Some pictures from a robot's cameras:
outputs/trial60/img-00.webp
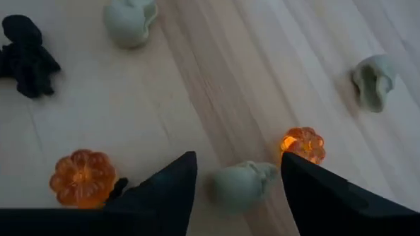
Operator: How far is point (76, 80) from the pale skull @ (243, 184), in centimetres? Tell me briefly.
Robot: Around 8.8 centimetres.
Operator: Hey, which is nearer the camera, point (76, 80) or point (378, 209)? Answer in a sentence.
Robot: I'd say point (378, 209).
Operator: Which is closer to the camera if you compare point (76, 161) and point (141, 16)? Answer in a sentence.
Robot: Point (76, 161) is nearer.
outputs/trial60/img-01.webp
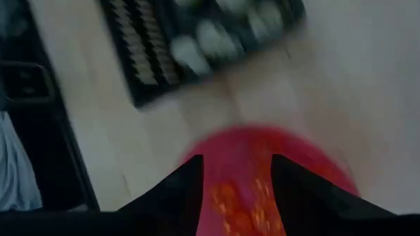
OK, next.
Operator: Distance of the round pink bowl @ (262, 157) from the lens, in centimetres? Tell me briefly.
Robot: About 15.5 centimetres.
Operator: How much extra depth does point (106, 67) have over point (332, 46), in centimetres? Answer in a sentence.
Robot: That's about 9.4 centimetres.
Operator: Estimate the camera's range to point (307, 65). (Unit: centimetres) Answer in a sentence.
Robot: It's about 15.0 centimetres away.
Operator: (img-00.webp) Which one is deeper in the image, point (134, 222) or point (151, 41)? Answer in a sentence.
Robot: Point (151, 41) lies farther out.
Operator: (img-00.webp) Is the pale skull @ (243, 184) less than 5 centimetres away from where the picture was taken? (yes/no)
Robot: no
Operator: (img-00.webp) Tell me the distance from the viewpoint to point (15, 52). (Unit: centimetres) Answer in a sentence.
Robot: Its depth is about 9.6 centimetres.
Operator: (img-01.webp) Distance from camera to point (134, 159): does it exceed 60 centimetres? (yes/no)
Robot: no
